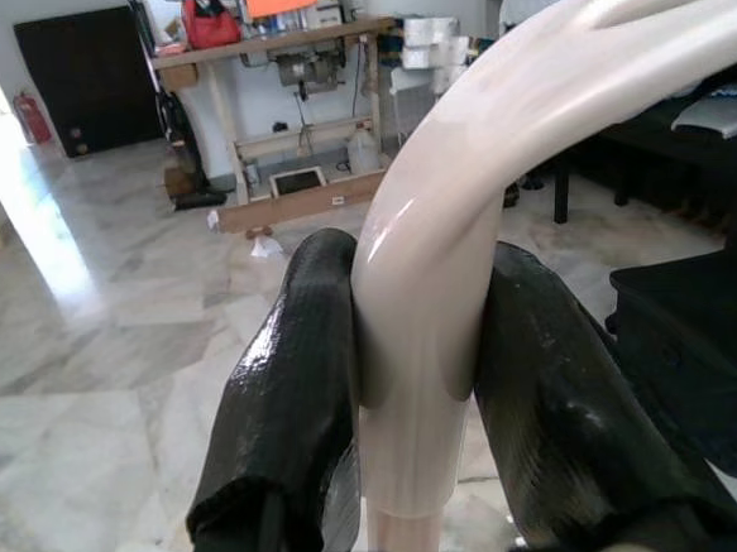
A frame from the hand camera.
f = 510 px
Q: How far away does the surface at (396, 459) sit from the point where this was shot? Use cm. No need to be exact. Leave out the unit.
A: 9
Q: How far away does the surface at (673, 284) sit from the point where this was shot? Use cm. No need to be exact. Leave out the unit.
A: 97
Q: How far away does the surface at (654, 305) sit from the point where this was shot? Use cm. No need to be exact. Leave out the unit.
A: 94
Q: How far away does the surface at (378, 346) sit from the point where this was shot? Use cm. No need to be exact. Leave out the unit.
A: 8
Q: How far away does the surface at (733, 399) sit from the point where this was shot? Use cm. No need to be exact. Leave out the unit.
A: 84
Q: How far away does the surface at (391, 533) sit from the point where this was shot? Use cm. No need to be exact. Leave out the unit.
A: 11
